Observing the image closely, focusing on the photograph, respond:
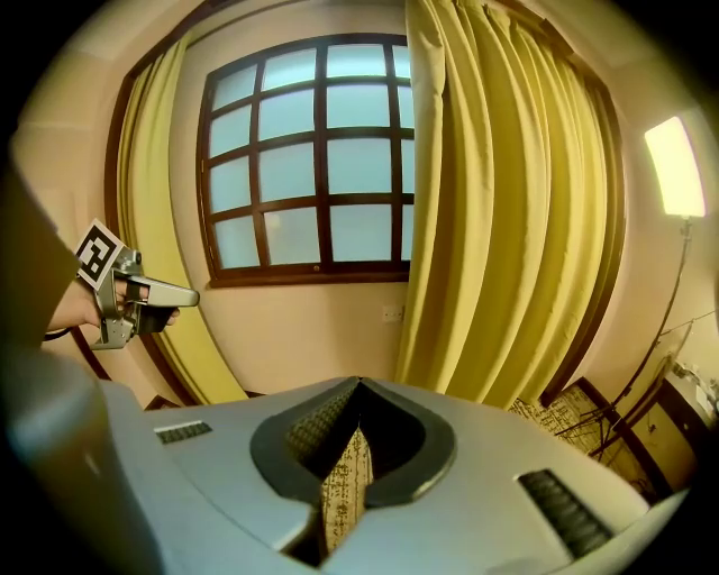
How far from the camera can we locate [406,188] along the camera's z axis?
574mm

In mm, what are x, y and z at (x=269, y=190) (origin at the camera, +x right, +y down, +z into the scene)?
(-365, -373, 569)

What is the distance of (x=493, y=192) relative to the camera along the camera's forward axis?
419 millimetres

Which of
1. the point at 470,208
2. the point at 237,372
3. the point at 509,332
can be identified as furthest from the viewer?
the point at 237,372

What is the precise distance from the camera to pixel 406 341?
63.2 centimetres

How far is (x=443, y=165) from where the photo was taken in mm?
406

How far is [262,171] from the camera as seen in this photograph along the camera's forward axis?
54.0cm

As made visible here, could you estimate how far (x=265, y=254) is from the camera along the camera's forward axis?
657mm

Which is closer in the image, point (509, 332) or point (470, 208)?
point (470, 208)

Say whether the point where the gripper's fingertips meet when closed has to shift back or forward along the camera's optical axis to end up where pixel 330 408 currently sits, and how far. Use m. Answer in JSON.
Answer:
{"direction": "back", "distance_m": 0.030}

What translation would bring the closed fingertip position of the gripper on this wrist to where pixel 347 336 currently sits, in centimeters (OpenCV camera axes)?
(-5.9, 19.5, 67.9)

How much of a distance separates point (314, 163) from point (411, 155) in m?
0.366

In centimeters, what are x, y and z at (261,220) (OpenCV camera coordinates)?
(-41.0, -26.2, 60.8)

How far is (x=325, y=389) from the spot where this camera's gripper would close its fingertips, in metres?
0.024

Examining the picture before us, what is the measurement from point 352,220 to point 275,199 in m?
0.318

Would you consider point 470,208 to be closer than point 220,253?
Yes

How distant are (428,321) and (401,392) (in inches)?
21.68

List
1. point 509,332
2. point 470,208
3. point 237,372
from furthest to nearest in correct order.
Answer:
point 237,372 > point 509,332 > point 470,208

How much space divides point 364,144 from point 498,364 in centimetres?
107.3

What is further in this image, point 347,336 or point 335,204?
point 347,336

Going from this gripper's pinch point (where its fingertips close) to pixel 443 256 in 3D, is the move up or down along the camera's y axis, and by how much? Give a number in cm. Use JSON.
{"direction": "up", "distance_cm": 14.2}

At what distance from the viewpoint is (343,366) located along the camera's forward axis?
0.860 m

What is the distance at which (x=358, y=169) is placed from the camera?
1.808ft

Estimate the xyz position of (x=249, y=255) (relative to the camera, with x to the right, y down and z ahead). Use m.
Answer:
(-0.494, -0.129, 0.664)

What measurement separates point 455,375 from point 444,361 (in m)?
0.219

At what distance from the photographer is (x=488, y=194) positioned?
1.378 ft

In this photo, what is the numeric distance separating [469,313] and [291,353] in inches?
33.72
